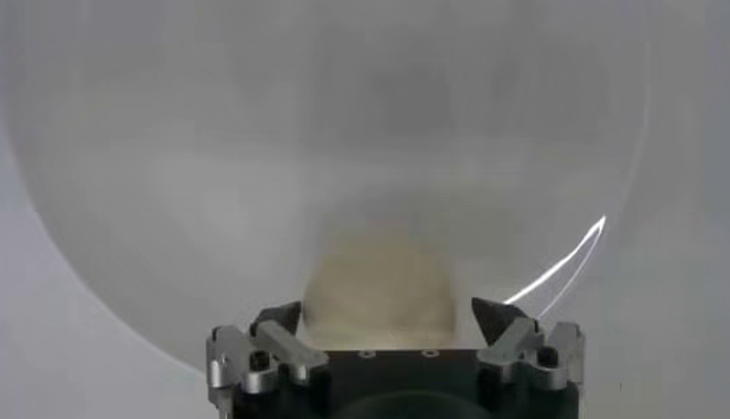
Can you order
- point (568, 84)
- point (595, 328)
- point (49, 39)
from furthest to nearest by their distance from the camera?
point (595, 328) > point (568, 84) > point (49, 39)

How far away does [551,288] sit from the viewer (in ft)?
0.859

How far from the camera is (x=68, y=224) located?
0.687 ft

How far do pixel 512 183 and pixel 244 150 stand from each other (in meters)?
0.148

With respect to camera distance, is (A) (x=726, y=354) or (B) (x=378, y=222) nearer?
(B) (x=378, y=222)

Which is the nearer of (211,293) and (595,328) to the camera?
(211,293)

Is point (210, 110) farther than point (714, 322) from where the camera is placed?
No

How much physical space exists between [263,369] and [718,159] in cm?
29.1

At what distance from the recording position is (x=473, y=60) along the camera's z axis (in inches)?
9.15

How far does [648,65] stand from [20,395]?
39.4 cm

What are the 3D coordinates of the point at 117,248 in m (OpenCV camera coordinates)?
(-0.123, 0.019, 0.217)

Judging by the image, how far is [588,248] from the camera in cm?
26.2

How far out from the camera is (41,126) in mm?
204

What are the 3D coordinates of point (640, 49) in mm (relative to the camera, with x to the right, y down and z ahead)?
(156, -90, 244)

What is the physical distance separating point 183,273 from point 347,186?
0.096 metres

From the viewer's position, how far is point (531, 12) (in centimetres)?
23.0

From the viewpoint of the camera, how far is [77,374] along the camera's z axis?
236 mm

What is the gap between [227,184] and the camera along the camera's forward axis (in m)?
0.228

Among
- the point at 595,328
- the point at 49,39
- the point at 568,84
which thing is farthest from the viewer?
the point at 595,328

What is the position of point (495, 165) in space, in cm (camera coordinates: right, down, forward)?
(7.3, -2.5, 24.3)

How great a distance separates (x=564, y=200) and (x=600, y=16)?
0.101 metres

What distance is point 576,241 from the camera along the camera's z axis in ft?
0.852

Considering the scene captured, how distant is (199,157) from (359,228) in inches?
3.57
